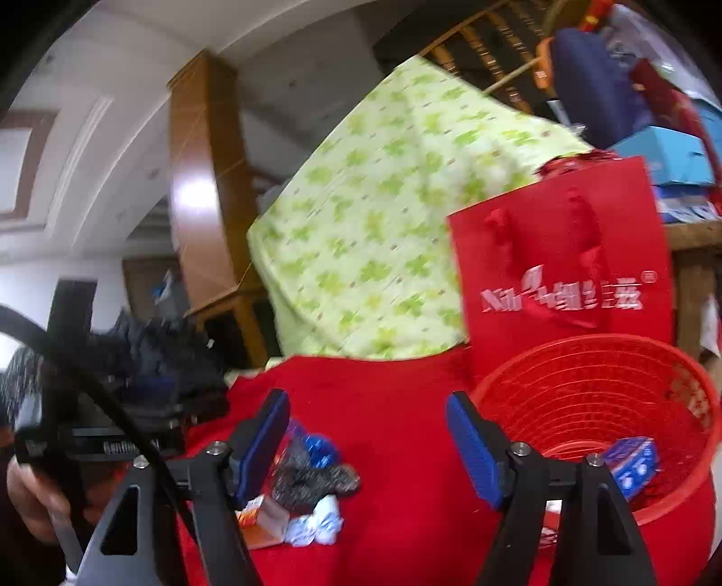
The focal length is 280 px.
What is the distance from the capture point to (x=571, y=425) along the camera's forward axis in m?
0.253

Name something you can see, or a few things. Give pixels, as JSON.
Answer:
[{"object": "blue box", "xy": [632, 460]}, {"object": "red mesh basket", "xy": [587, 397]}]

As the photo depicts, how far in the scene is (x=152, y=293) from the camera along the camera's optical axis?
356.0cm

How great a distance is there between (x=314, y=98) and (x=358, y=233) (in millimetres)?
2490

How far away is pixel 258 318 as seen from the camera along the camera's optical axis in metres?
1.249

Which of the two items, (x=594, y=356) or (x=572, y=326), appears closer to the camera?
(x=594, y=356)

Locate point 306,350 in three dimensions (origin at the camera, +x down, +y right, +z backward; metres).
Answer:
(0.150, -0.274, -1.269)

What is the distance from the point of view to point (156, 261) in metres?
3.776

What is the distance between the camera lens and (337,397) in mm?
704

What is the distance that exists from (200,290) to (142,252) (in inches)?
152.43

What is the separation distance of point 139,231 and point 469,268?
4671 mm

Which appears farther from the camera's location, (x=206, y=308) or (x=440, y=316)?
(x=206, y=308)

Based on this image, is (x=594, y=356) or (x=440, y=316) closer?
(x=594, y=356)

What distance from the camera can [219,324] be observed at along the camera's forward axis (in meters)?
1.241

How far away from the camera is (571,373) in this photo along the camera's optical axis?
251 millimetres

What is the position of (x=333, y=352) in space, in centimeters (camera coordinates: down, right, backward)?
(14.1, -13.0, -112.6)

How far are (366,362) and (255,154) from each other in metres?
3.302

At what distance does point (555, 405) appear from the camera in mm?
259
